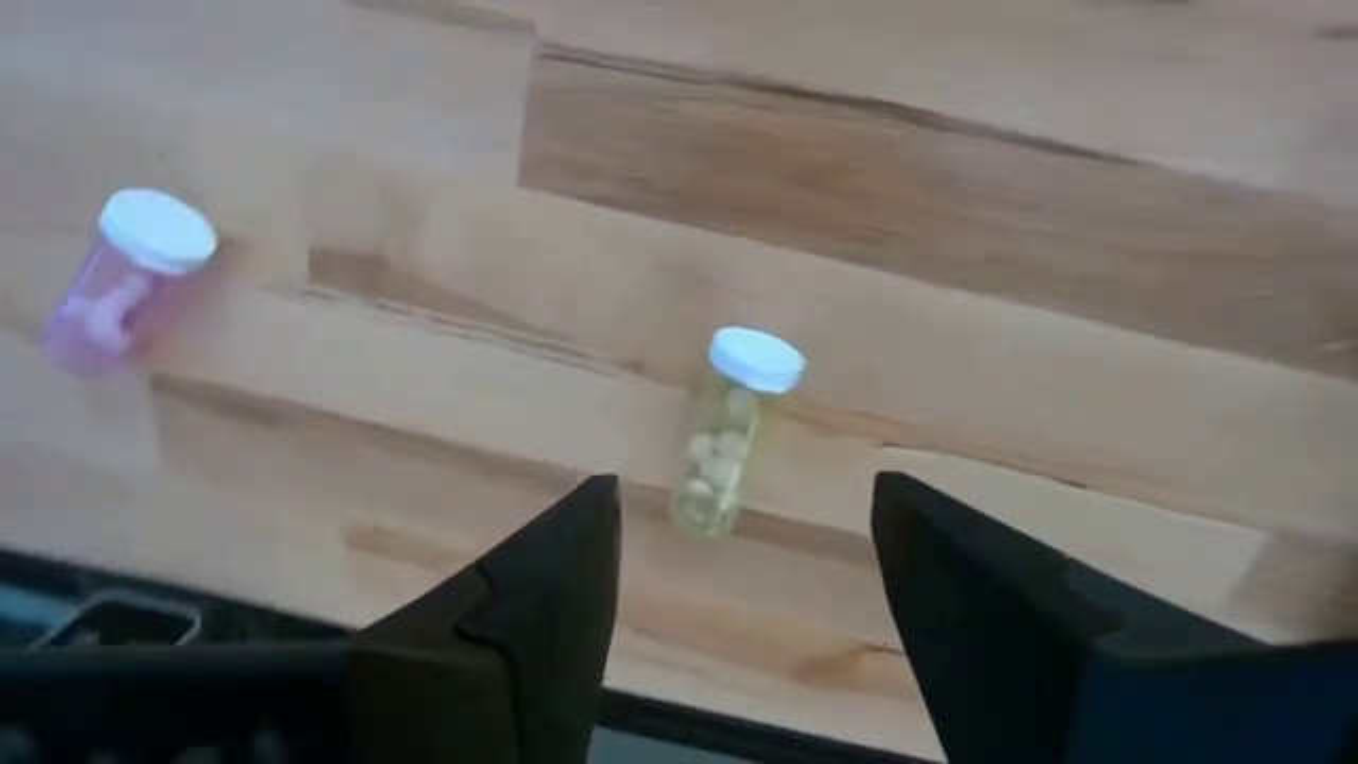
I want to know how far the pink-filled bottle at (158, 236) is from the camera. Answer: Approximately 195 mm.
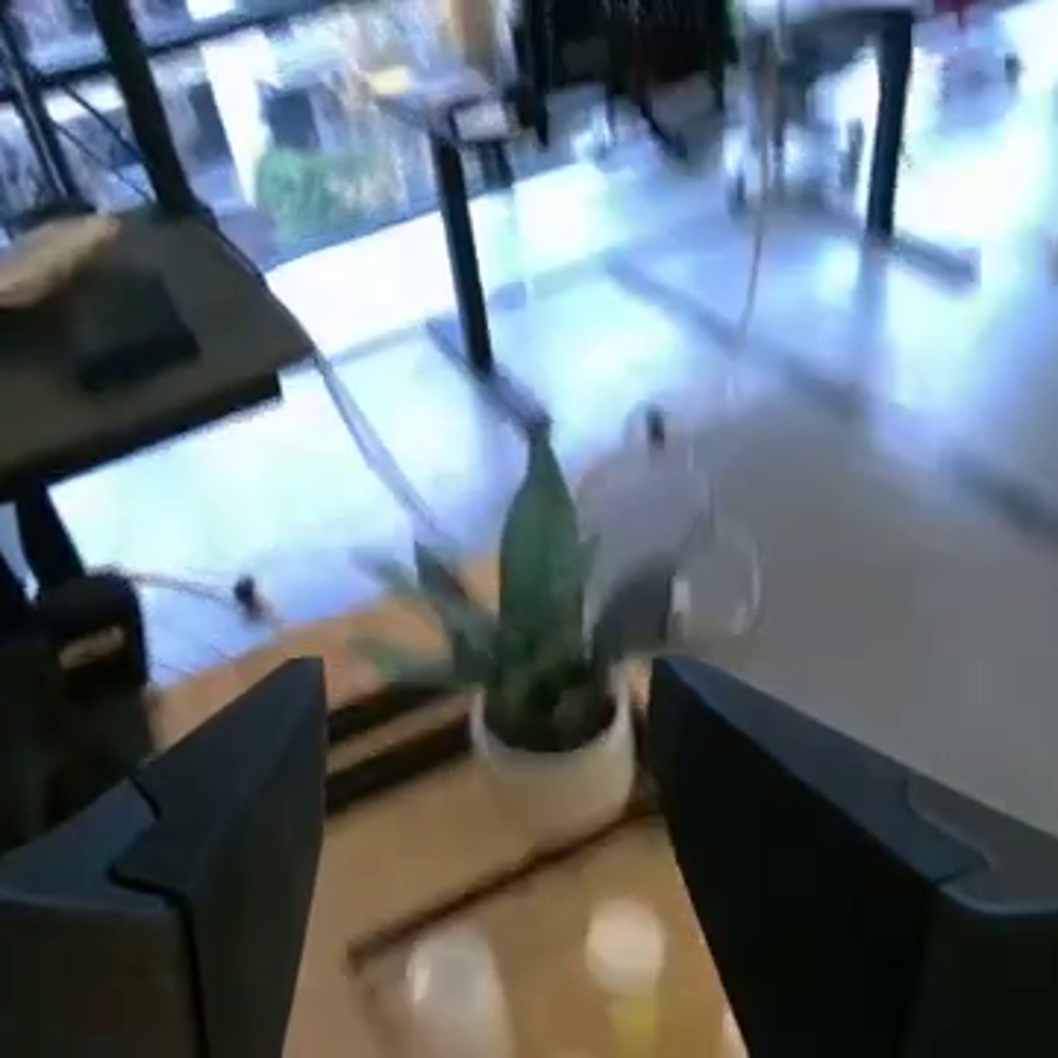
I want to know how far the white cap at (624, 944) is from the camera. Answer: Approximately 543 mm.
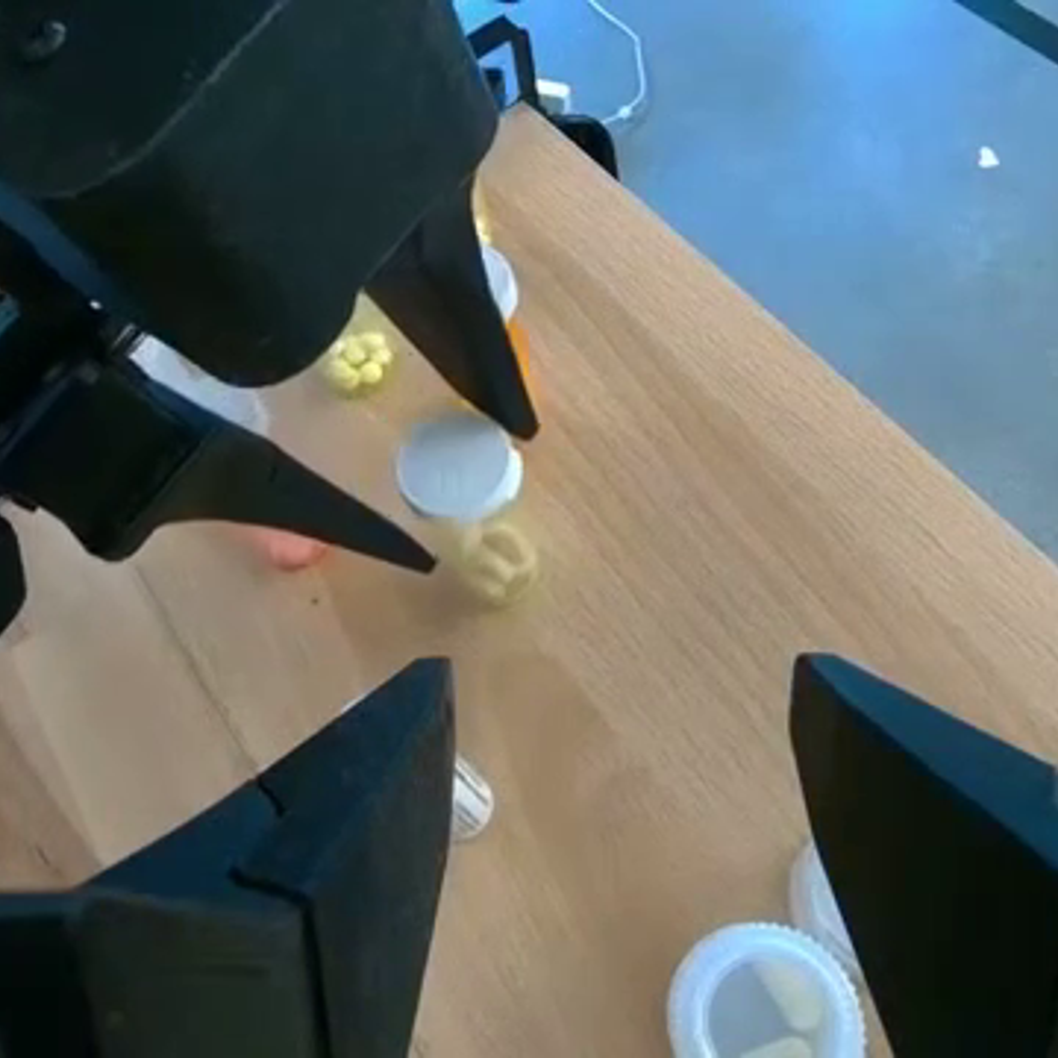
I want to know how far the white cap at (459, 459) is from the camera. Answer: Approximately 205 mm.
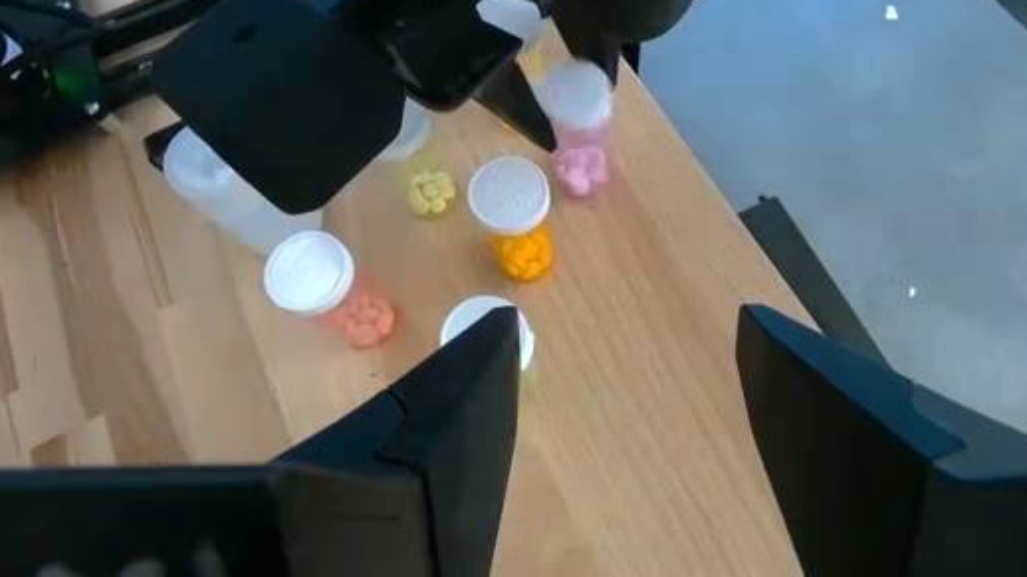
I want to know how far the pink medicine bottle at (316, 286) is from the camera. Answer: Approximately 197 mm.
